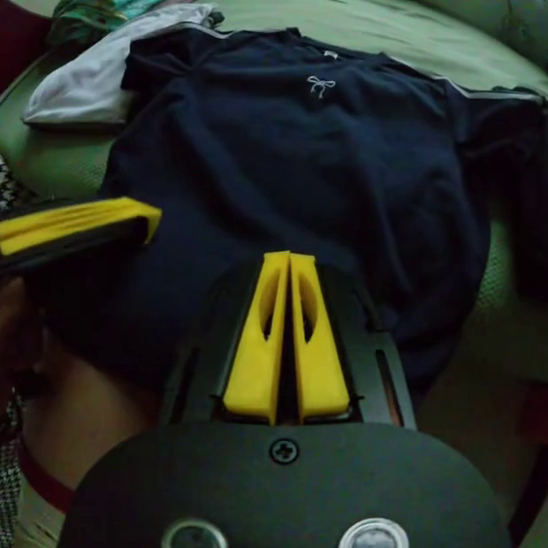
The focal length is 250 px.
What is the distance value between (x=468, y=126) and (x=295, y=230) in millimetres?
307

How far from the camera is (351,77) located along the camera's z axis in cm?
28.2

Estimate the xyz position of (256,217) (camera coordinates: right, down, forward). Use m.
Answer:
(-0.017, -0.054, 0.236)

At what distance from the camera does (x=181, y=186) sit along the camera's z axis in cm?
25.1

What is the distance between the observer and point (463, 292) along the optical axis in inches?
7.53

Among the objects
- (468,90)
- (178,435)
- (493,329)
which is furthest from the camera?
(468,90)

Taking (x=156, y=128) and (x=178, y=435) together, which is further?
(x=156, y=128)

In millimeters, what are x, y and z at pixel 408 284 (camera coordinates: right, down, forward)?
(127, 10, 211)

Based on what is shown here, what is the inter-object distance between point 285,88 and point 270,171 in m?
0.15

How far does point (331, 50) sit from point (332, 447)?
52.0cm

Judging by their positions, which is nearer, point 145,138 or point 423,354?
point 423,354

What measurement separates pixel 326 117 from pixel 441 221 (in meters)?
0.19

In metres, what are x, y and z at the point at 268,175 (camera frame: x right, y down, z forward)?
(-0.007, -0.104, 0.249)

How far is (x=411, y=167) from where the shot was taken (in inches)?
9.48

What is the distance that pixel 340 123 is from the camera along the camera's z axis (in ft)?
0.86

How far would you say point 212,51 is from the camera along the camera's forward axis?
0.31 m

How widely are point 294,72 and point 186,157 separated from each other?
21.5cm

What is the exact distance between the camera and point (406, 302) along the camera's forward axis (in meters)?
0.21

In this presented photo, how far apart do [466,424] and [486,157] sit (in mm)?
314

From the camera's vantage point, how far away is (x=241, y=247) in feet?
0.75

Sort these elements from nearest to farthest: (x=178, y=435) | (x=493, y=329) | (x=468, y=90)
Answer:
(x=178, y=435) < (x=493, y=329) < (x=468, y=90)

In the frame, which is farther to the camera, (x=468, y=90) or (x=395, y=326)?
(x=468, y=90)

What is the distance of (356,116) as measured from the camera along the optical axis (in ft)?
0.89
